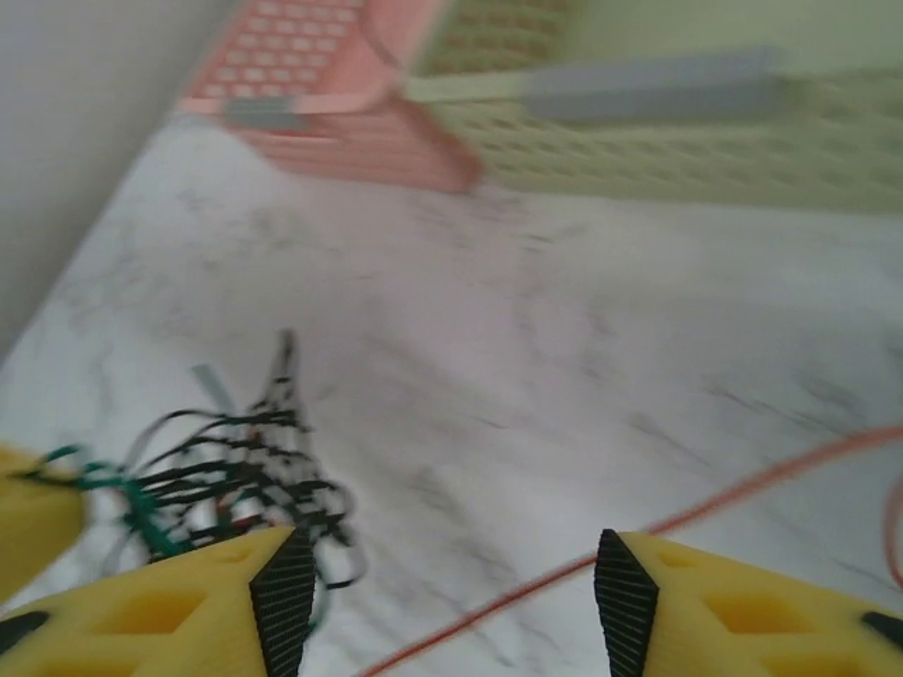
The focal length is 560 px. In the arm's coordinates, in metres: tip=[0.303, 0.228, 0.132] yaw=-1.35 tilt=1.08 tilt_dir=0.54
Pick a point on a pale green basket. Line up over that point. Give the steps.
Pale green basket: at (828, 151)
Where the gripper would land: (638, 613)
Offset right in the picture ~ 0.090 m
Offset up in the picture ~ 0.121 m
Picture right, in the arm's axes = (cos(yaw), sin(yaw)) = (cos(-1.35), sin(-1.35)) = (0.219, -0.976)
Picture up, in the arm's axes = (-sin(yaw), cos(yaw)) = (0.976, 0.219)
Move = offset right * picture right + offset up * picture up = 0.090 * (0.219, -0.976) + 0.121 * (0.976, 0.219) = (0.138, -0.061) m
Goal = tip + move = (0.303, 0.228) + (0.138, -0.061) = (0.441, 0.167) m
Distance to move = sqrt(0.138**2 + (-0.061)**2) = 0.151 m
Lined up before the move (within 0.02 m)? 0.151 >= 0.02, so no
